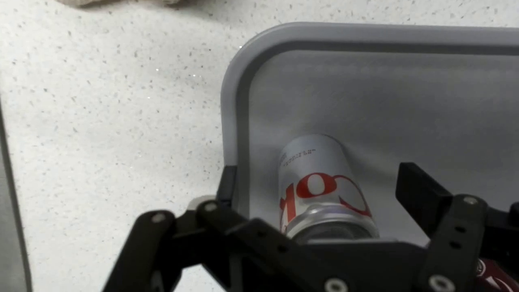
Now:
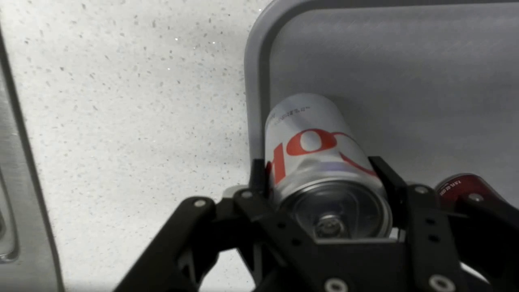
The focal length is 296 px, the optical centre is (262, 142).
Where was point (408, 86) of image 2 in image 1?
[396, 133]
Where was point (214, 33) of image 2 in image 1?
[195, 67]
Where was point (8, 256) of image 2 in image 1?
out of view
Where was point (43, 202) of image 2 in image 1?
[19, 219]
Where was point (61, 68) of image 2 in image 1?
[45, 89]
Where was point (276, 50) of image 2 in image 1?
[256, 87]
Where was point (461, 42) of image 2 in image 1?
[452, 92]
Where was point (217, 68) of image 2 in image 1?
[197, 100]
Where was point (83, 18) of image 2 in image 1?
[68, 43]
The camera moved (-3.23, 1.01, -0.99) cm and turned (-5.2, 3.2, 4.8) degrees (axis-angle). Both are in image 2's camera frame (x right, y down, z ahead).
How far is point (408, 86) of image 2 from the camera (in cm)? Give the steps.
Match in image 1: (396, 133)
Lens distortion: small
With the camera's turn undone = (396, 133) rotated by (5.2, -3.2, -4.8) degrees = (375, 96)
Shift in x = 375 − 408 = -33 px
Pixels from centre = 375 − 262 = 113 px
Depth = (focal length × move right − pixels from centre × move ahead) / shift = (296 × (-3.23) − 113 × (-0.99)) / (-33) = (-956.08 − (-111.87)) / (-33) = -844.21 / (-33) = 25.6 cm
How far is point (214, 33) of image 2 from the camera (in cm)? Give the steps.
Match in image 1: (195, 67)
Lens distortion: small
With the camera's turn undone = (195, 67) rotated by (5.2, -3.2, -4.8) degrees = (168, 43)
Shift in x = 168 − 214 = -46 px
Pixels from centre = 168 − 262 = -94 px
Depth = (focal length × move right − pixels from centre × move ahead) / shift = (296 × (-3.23) − (-94) × (-0.99)) / (-46) = (-956.08 − 93.06) / (-46) = -1049.14 / (-46) = 22.8 cm
